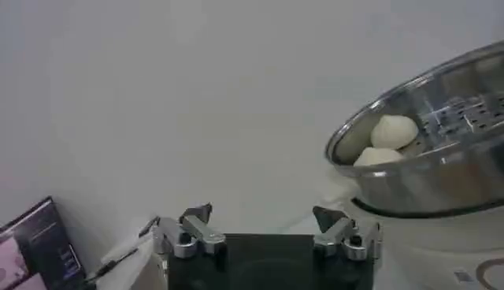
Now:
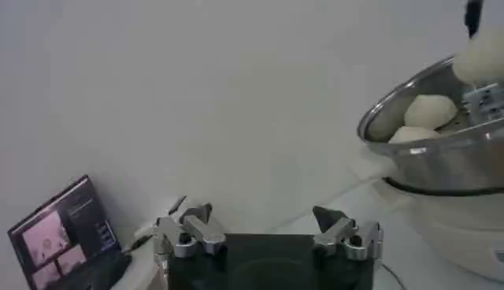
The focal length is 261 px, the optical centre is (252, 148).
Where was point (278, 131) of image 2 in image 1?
[304, 120]
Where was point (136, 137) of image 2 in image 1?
[163, 128]
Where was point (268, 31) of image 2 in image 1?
[294, 18]
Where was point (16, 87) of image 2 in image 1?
[50, 81]
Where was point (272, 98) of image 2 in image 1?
[298, 86]
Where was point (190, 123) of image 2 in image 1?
[216, 113]
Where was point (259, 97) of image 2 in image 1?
[285, 86]
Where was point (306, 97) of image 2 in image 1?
[333, 85]
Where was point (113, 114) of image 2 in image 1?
[141, 105]
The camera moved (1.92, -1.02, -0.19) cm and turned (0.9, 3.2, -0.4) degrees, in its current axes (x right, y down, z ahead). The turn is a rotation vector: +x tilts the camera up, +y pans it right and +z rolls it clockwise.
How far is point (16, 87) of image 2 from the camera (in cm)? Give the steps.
Match in image 1: (50, 81)
Lens distortion: small
Corrected for the turn = (50, 81) rotated by (-0.9, -3.2, 0.4) degrees = (27, 81)
Shift in x = 27 - 16 = 11 px
Pixels from centre = 27 - 252 = -225 px
Depth = (focal length * move right - pixels from centre * move ahead) / shift = (261 * 1.92 - (-225) * (-0.19)) / 11 = (501.12 - 42.75) / 11 = 458.37 / 11 = 41.7 cm
